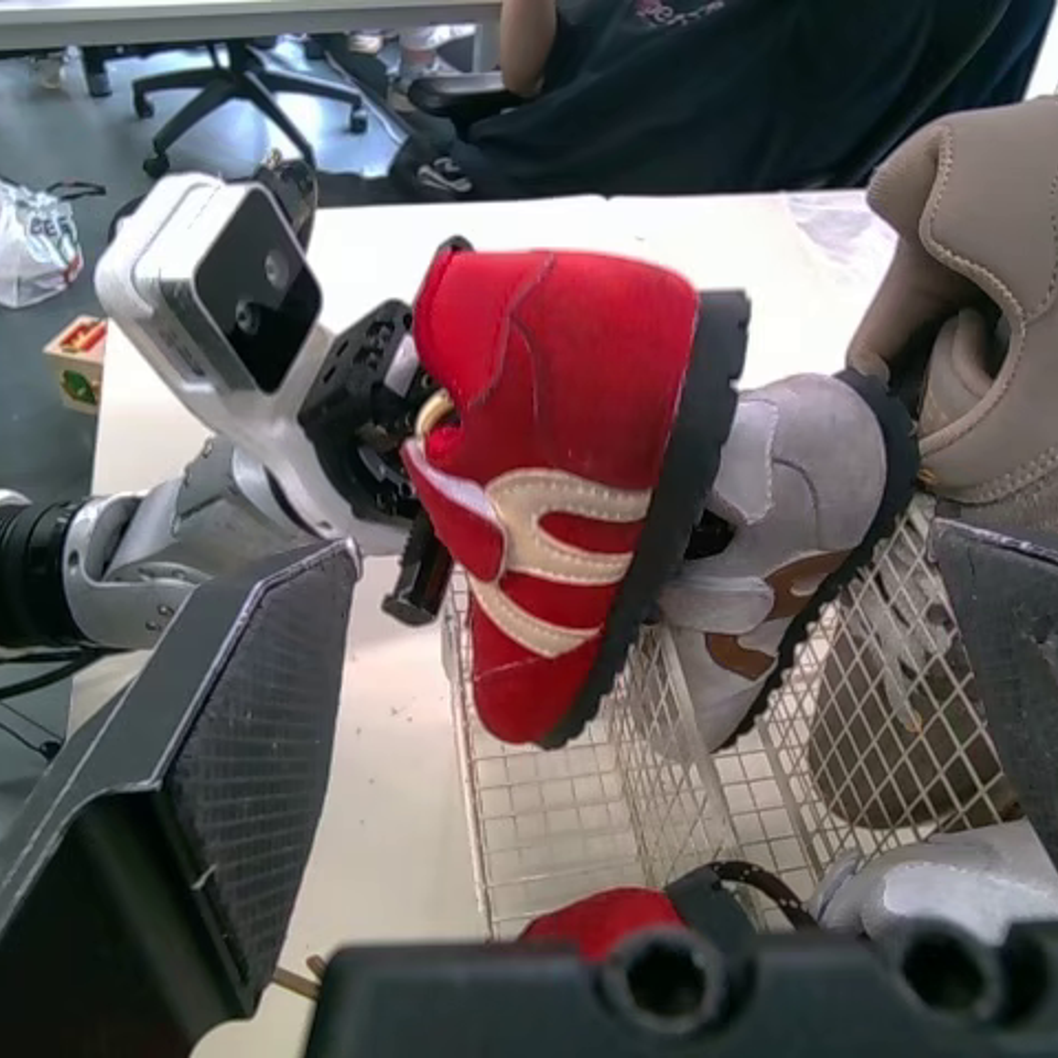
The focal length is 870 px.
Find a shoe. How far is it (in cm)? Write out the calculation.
Location: (560, 461)
Edges: (413, 481), (697, 516)
Apparent span = √((697 - 413)² + (516 - 481)²) = 286 px
Actual span ≈ 6.2 cm
Distance from the camera = focal length × actual span / apparent span = 870 × 6.2 / 286 = 18.9 cm
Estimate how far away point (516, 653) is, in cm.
21.3
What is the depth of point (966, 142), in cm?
19.9
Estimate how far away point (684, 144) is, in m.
0.94
